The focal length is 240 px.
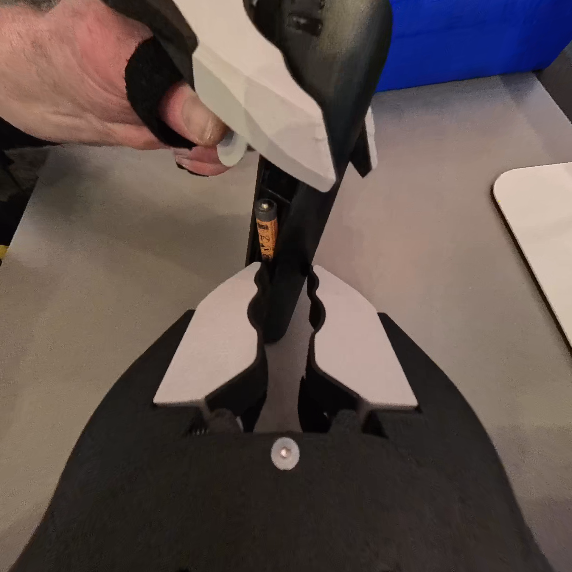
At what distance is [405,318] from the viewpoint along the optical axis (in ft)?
0.60

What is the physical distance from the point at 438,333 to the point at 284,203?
0.15 m

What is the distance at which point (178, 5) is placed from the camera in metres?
0.07

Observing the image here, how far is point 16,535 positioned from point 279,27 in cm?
30.6

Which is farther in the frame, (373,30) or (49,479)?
(49,479)

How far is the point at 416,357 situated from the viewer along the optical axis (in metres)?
0.08

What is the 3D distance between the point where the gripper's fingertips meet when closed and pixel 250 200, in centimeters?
12.8

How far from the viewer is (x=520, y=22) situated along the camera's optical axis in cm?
22.8

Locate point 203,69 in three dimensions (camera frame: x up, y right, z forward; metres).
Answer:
(0.065, -0.025, 0.072)

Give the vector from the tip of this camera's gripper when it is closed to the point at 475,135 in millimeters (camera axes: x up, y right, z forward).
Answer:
(145, 193, 101)

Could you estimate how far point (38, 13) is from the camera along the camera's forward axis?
12.2cm

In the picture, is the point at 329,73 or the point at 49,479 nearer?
the point at 329,73

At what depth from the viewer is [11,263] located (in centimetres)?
23.6

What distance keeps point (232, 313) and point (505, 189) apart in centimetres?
26.5

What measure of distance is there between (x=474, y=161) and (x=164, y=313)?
32.0 centimetres

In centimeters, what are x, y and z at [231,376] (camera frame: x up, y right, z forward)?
(-2.6, -1.6, 6.8)

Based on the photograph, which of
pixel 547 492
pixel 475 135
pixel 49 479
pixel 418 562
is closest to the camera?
pixel 418 562

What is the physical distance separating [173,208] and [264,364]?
0.22 metres

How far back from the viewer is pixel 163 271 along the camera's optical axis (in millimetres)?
218

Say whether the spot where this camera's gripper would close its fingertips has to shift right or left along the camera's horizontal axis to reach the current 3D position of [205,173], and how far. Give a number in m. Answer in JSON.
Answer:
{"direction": "left", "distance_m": 0.056}

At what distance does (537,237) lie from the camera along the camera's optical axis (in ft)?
0.63

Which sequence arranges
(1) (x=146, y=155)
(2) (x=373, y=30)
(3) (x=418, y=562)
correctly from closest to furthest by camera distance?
(3) (x=418, y=562) → (2) (x=373, y=30) → (1) (x=146, y=155)

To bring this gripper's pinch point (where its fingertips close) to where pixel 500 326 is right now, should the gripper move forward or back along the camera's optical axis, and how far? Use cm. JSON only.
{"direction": "forward", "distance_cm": 3.1}

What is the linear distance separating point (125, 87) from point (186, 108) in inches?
1.51

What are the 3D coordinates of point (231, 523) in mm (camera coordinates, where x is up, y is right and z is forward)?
(-40, -9, 41)

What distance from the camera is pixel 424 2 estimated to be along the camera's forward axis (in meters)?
0.21

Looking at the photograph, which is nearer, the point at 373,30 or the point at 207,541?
the point at 207,541
